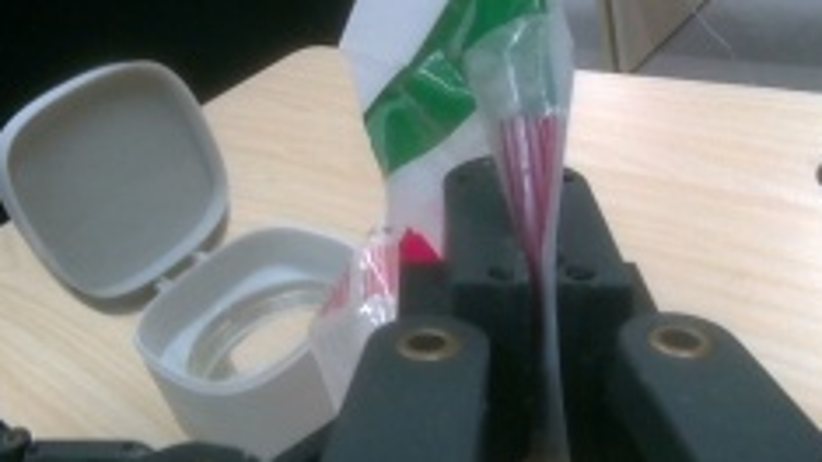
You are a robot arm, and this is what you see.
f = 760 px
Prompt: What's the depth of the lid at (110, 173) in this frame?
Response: The lid at (110, 173) sits about 26.5 centimetres away.

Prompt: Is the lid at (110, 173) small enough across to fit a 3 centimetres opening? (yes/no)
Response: no

